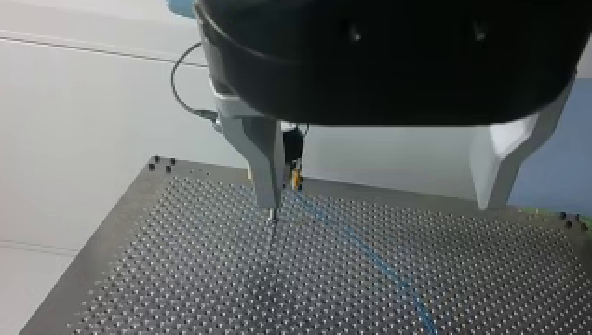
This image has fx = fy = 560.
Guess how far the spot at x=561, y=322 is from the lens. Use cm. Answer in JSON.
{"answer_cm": 77.6}
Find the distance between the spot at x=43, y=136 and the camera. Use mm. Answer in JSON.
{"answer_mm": 1626}
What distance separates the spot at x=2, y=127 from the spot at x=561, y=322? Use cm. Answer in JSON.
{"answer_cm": 149.1}
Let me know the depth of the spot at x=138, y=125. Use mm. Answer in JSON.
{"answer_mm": 1571}
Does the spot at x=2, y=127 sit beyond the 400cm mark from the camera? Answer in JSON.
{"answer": false}
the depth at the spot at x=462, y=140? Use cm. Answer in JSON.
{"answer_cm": 143.7}
